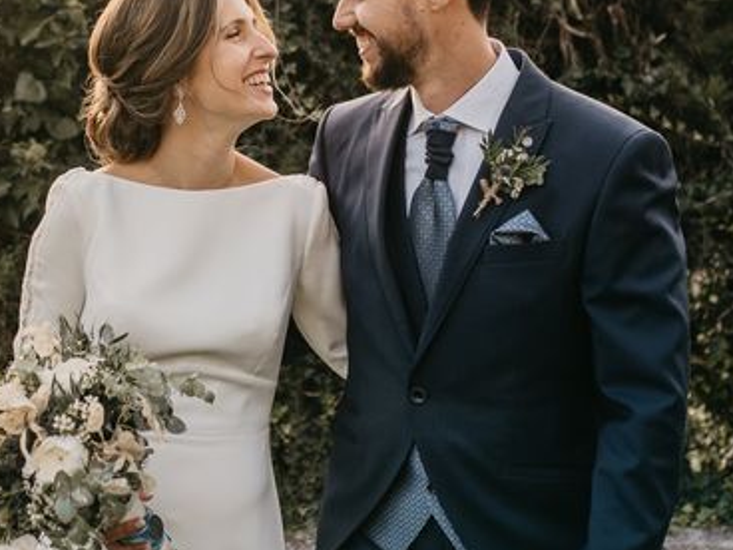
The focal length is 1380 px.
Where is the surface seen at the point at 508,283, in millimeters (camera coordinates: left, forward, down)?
(-262, 2661, 15)

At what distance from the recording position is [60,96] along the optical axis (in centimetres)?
457

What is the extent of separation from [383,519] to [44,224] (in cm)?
99

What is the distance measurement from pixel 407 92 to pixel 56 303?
903mm

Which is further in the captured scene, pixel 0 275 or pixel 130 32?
pixel 0 275

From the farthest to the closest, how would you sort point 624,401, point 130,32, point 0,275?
point 0,275
point 130,32
point 624,401

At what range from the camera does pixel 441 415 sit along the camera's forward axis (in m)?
2.69

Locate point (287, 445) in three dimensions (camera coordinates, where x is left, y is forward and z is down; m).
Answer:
(0.28, 4.87, 0.59)

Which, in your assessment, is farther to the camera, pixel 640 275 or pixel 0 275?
pixel 0 275

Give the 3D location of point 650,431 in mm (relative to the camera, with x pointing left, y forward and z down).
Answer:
(-489, 2546, 271)

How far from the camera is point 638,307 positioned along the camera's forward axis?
8.51ft

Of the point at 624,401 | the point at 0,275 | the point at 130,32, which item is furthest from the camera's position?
the point at 0,275

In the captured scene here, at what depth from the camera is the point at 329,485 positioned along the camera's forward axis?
9.49 feet

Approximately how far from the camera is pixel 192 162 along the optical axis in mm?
3163

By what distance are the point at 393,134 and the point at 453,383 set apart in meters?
0.55

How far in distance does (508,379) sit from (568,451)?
0.59 feet

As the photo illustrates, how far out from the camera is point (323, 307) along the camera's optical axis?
3159mm

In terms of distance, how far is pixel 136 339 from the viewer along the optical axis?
2989 millimetres

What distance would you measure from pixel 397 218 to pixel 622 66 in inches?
95.1

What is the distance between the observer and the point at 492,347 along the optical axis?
2669mm

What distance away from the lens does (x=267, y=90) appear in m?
3.10

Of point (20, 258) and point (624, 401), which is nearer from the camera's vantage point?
point (624, 401)

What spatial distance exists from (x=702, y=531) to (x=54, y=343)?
2.80 metres
